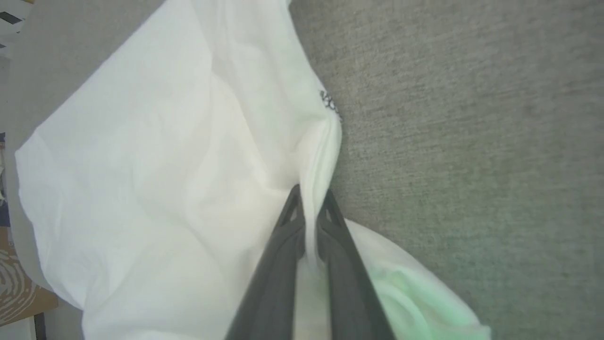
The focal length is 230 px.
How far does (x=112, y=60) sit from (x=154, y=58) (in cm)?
4.8

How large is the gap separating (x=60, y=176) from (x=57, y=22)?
0.16 m

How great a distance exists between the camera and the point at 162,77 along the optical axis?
152mm

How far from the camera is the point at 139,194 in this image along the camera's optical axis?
164 mm

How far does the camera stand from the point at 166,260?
15.3 centimetres

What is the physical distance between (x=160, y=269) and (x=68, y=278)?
13.3 cm

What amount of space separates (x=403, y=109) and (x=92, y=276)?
0.26 m

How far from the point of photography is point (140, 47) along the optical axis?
157 mm

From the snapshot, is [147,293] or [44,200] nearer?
[147,293]

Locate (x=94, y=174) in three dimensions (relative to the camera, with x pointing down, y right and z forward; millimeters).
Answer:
(4, -167, 182)

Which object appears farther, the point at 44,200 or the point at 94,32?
the point at 44,200

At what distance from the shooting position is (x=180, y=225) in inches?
6.01

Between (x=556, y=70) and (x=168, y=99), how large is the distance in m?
0.19

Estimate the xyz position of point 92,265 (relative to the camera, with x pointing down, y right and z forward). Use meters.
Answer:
(0.079, -0.174, 0.186)

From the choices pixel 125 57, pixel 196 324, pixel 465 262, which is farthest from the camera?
pixel 125 57

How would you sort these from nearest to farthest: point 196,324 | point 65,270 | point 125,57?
point 196,324 → point 125,57 → point 65,270

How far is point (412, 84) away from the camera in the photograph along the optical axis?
0.296ft

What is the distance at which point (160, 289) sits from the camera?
14.9 centimetres

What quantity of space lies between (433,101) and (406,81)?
0.01m

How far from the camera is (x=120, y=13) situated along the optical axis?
165mm

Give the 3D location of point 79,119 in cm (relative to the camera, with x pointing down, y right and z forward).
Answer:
(-4.2, -18.7, 18.8)

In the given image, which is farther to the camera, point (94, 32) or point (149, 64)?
point (94, 32)

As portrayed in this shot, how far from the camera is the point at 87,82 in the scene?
18.4cm
